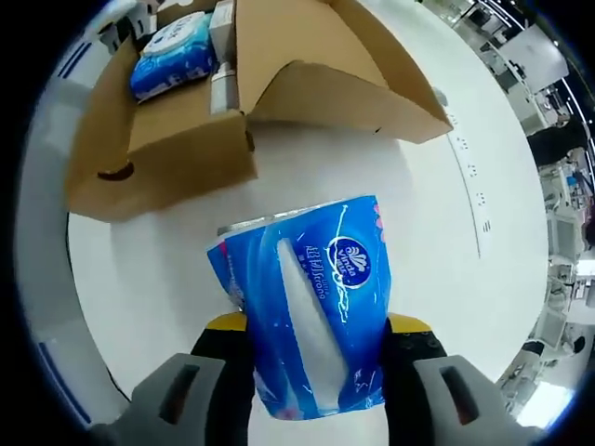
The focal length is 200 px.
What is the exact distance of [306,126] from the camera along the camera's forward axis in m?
0.165

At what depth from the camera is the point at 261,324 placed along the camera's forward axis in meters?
0.077

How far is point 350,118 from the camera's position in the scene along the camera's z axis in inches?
3.33

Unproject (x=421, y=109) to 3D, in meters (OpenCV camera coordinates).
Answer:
(0.058, -0.063, 0.079)

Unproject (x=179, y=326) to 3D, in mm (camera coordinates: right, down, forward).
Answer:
(-121, 91, 131)

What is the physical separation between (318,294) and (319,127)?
0.494ft

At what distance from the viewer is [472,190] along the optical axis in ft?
0.662

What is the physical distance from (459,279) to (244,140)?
0.854 feet

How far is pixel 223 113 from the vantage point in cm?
6.5

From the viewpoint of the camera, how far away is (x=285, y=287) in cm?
7.5

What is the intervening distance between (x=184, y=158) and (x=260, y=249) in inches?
2.55

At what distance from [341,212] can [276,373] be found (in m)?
0.082

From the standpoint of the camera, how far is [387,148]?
0.585 feet

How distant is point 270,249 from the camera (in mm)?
77

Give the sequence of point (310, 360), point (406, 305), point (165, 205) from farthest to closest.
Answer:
1. point (406, 305)
2. point (165, 205)
3. point (310, 360)

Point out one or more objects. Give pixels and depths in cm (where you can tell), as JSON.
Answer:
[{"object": "blue soft tissue pack", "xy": [311, 307], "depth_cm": 7.5}, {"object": "box", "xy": [177, 139], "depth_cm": 6.5}, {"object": "wipes pack", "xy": [177, 51]}]

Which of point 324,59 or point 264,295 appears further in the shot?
point 324,59

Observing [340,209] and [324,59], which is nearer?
[340,209]
